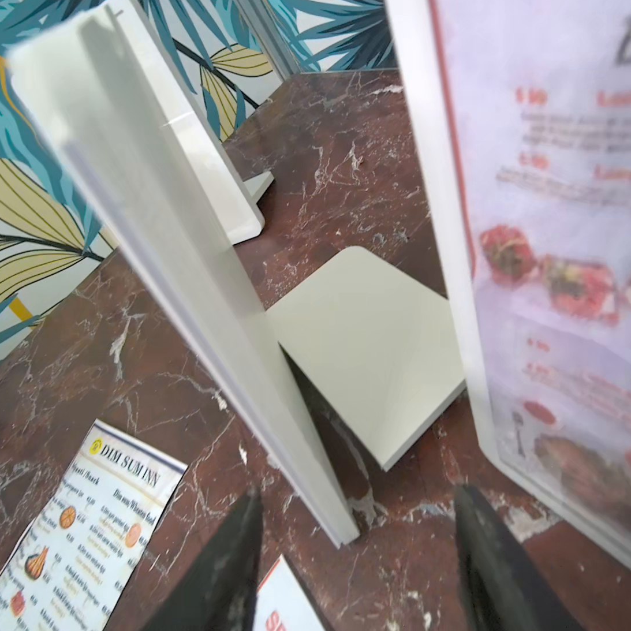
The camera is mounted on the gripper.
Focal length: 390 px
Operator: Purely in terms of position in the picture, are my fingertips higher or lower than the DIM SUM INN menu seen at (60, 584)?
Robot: Higher.
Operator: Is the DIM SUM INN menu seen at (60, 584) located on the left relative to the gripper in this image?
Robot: yes
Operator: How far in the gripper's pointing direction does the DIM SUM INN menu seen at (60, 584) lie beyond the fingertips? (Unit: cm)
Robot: 9.3 cm forward.
